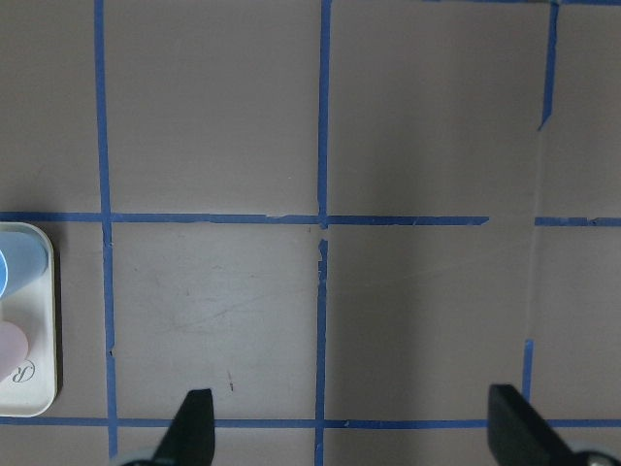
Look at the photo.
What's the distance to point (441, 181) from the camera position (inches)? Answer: Approx. 19.8in.
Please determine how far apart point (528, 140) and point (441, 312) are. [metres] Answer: Approx. 0.215m.
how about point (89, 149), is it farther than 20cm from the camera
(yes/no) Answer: Yes.
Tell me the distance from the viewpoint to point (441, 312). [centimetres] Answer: Approx. 51.9cm.
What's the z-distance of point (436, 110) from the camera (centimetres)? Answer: Approx. 49.5cm.
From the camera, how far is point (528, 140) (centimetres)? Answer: Approx. 49.9cm.
